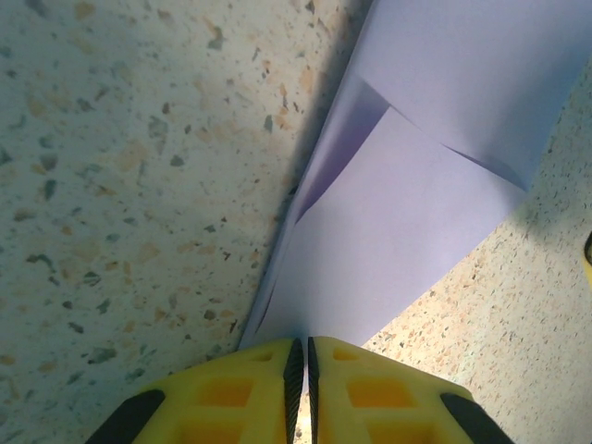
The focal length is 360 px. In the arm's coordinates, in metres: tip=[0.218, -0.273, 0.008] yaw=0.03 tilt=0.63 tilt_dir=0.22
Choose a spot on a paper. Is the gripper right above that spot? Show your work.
Paper: at (455, 87)
Going straight down, the gripper lands at: (300, 353)
Error right in the image ~ 0.051 m
Error up in the image ~ 0.065 m
Image right, in the arm's axes = (cos(yaw), sin(yaw)) = (cos(0.03), sin(0.03)) = (1.000, 0.030)
Image up, in the arm's axes = (-sin(yaw), cos(yaw)) = (-0.030, 1.000)
Move = error right * image right + error up * image up = 0.051 * (1.000, 0.030) + 0.065 * (-0.030, 1.000) = (0.049, 0.067) m
Target = tip + move = (0.218, -0.273) + (0.049, 0.067) = (0.267, -0.206) m
Length of the move = sqrt(0.049**2 + 0.067**2) = 0.083 m
Lined up (within 0.02 m)? 0.083 >= 0.02, so no
